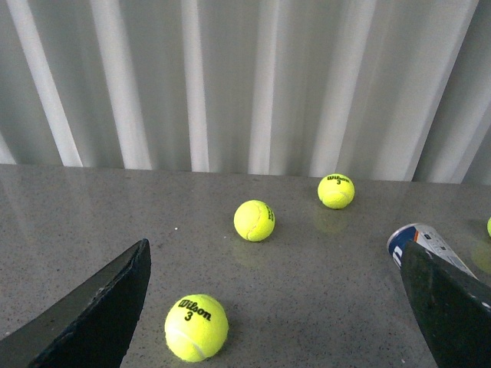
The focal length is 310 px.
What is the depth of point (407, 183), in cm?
72.1
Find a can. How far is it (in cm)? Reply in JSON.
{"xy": [423, 234], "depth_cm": 41.8}
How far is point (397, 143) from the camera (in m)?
0.670
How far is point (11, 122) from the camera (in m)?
0.667
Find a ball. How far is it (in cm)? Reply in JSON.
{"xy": [196, 323], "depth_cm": 31.1}
